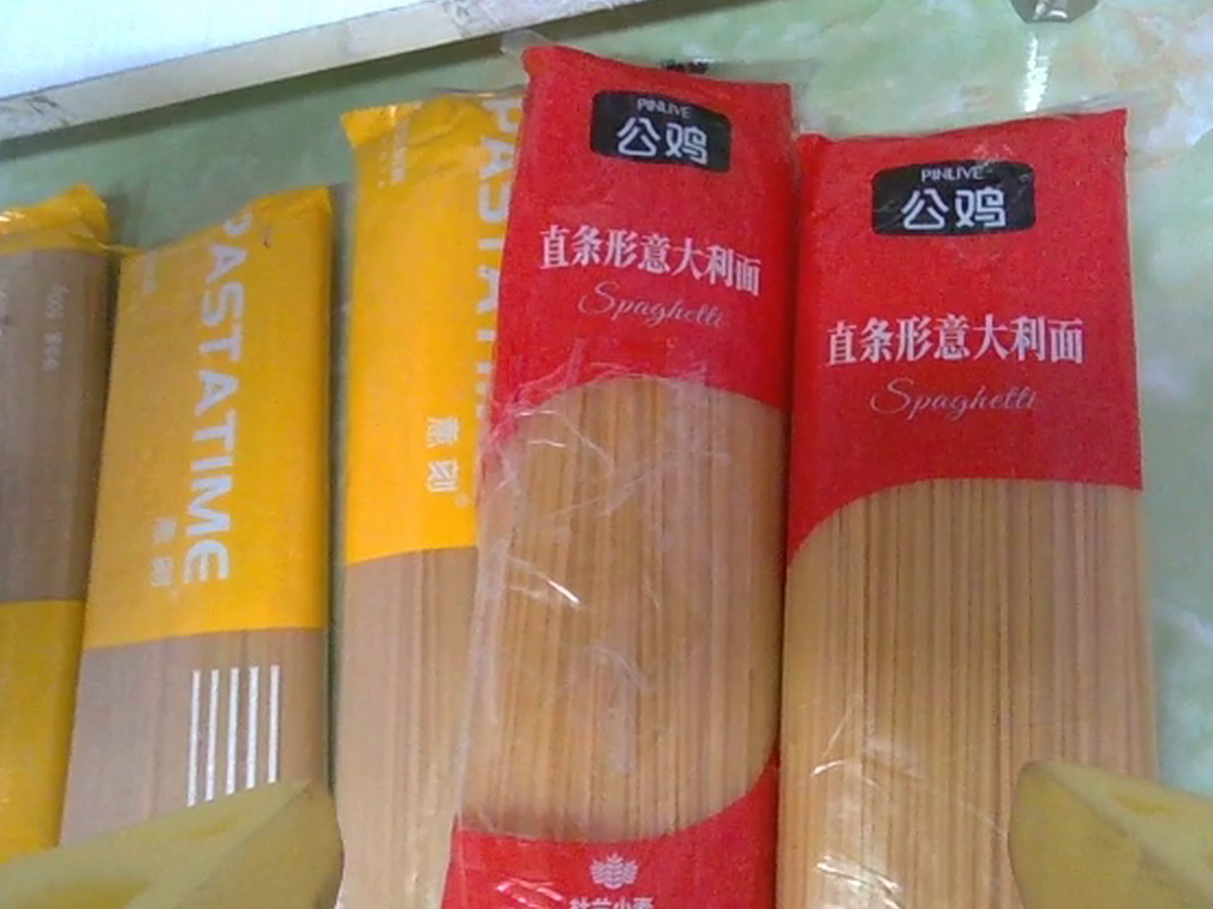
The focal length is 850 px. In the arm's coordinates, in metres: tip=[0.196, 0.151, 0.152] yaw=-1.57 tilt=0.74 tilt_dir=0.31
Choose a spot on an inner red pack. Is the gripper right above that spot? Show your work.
Inner red pack: at (964, 298)
Where the gripper would land: (802, 754)
Offset right in the image ~ 0.048 m
Offset up in the image ~ 0.109 m
Image right, in the arm's axes = (cos(yaw), sin(yaw)) = (cos(-1.57), sin(-1.57)) = (0.001, -1.000)
Image up, in the arm's axes = (-sin(yaw), cos(yaw)) = (1.000, 0.001)
Move = offset right * image right + offset up * image up = 0.048 * (0.001, -1.000) + 0.109 * (1.000, 0.001) = (0.109, -0.048) m
Goal = tip + move = (0.196, 0.151) + (0.109, -0.048) = (0.305, 0.103) m
Length of the move = sqrt(0.109**2 + (-0.048)**2) = 0.119 m
Lined up (within 0.02 m)? 0.119 >= 0.02, so no
